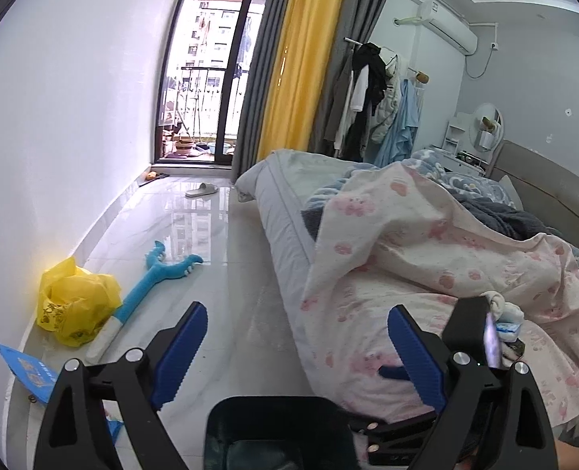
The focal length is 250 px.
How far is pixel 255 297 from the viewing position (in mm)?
901

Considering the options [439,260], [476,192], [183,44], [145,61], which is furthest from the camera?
[183,44]

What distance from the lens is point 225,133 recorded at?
78.90 inches

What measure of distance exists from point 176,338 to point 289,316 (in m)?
0.522

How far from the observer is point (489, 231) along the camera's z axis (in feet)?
1.163

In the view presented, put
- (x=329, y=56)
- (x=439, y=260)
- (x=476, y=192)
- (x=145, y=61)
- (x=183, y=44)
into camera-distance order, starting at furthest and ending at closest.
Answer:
(x=183, y=44), (x=329, y=56), (x=145, y=61), (x=476, y=192), (x=439, y=260)

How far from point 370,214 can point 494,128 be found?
2510 mm

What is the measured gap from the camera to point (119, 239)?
1.028 m

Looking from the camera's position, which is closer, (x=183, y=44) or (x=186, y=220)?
(x=186, y=220)

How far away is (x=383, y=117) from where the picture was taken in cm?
188.0

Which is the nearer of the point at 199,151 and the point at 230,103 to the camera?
the point at 230,103

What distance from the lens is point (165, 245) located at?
107.6 cm

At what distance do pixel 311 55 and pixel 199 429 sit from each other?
2.217 meters

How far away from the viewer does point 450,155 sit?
79.59 inches

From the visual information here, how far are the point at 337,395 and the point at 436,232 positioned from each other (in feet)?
1.102

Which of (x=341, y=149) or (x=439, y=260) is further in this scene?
(x=341, y=149)

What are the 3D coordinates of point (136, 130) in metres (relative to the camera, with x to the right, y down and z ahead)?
(-1.091, -0.745, 1.391)

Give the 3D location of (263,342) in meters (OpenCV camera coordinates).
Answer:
(-0.083, 0.343, 0.732)

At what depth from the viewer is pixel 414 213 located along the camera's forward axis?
0.361m

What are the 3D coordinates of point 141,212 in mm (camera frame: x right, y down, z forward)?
(-893, -136, 1286)

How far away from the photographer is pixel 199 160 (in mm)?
2183

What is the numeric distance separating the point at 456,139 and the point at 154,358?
2.968 metres

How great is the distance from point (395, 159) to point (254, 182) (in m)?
1.444
